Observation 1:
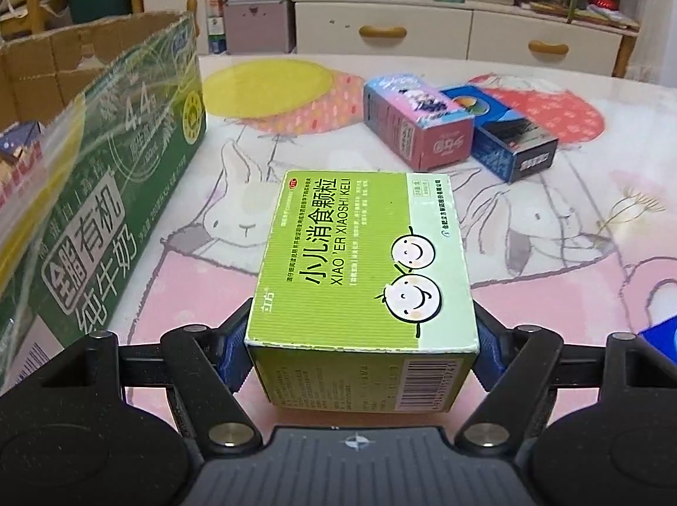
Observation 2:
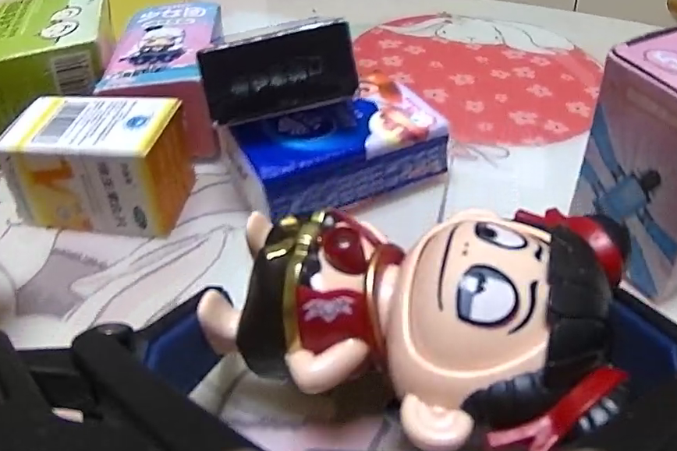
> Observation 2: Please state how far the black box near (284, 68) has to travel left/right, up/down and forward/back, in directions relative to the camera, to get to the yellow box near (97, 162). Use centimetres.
5.6 left, 2.7 down, 0.9 back
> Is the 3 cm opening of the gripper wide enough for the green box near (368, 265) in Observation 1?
no
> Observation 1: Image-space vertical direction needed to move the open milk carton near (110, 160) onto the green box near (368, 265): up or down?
down
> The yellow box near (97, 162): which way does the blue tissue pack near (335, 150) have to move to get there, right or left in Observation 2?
left
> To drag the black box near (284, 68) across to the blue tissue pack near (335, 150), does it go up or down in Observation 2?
down
